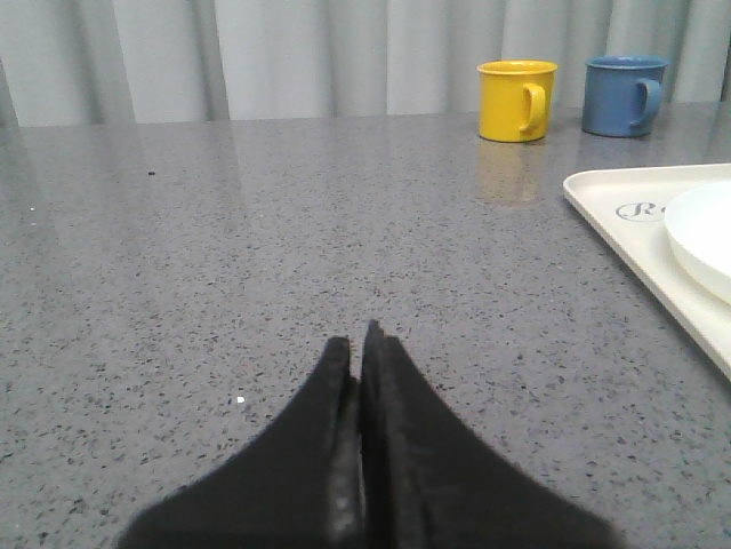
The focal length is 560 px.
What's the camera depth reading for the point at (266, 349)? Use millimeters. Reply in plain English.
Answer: Approximately 260 mm.
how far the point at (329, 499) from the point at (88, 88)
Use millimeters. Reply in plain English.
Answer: I'd say 767 mm.
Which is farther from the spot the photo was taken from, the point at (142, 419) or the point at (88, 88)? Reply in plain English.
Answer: The point at (88, 88) is further away.
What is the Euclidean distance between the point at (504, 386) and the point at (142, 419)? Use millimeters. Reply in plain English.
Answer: Best guess: 144 mm.
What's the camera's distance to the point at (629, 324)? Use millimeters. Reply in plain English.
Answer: Close to 264 mm.
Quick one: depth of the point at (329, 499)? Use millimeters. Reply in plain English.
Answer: That's 62 mm.
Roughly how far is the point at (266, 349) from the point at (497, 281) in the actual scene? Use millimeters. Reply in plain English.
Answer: Somewhere around 130 mm.
